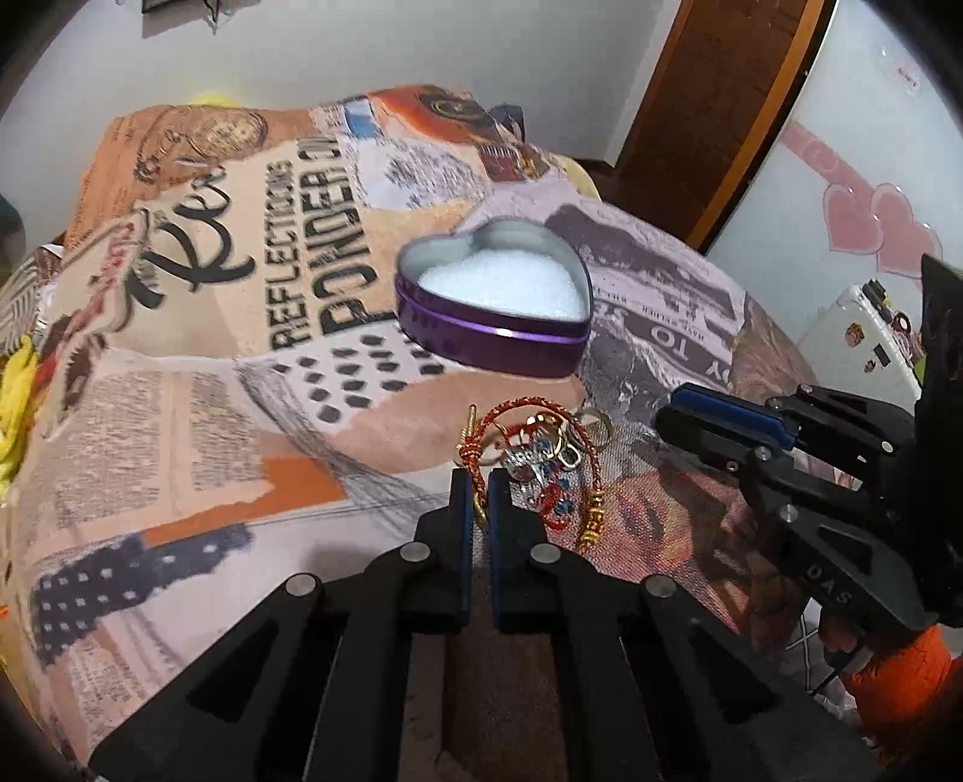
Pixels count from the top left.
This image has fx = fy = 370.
Pick the nearer of the printed bedspread @ column 242, row 421 and the purple heart-shaped box @ column 463, row 332. Tell me briefly. Answer: The printed bedspread is the nearer one.
How wide is the purple heart-shaped box @ column 463, row 332 from the gripper's point of view? Tell me briefly. Answer: About 9.3 cm, judging by the image.
